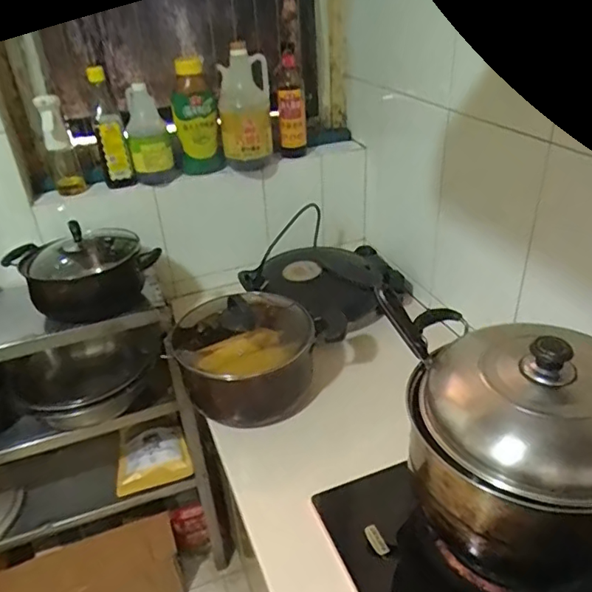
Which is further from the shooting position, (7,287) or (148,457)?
(148,457)

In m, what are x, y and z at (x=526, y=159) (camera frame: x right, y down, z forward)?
(0.353, -0.208, 0.826)

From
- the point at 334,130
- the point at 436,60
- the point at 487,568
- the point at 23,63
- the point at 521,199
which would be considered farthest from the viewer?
the point at 334,130

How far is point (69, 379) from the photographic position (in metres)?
1.19

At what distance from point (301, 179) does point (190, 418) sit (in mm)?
597

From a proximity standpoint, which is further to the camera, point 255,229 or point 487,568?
point 255,229

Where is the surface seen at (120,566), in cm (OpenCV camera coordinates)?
(-40.6, 62.7, 125.2)

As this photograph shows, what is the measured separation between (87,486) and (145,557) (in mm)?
226

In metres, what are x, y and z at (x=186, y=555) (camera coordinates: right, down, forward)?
(-0.289, 0.685, 1.425)

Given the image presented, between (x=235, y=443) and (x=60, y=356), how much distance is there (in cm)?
47.9

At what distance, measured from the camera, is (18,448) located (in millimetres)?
1044

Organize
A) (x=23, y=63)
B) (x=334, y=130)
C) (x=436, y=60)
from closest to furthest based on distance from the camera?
(x=23, y=63) → (x=436, y=60) → (x=334, y=130)

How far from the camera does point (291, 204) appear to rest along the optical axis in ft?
4.15

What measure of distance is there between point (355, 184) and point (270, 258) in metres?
0.32

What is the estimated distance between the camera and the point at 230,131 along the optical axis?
1.13 m

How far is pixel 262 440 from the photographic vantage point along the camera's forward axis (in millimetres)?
935

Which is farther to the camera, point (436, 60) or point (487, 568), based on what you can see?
point (436, 60)

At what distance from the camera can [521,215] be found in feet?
2.83

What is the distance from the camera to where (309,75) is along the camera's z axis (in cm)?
123.0

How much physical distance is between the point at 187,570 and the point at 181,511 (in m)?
0.18

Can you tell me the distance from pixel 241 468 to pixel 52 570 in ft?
1.95

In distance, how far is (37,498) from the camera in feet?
3.91

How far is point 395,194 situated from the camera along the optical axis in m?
1.29
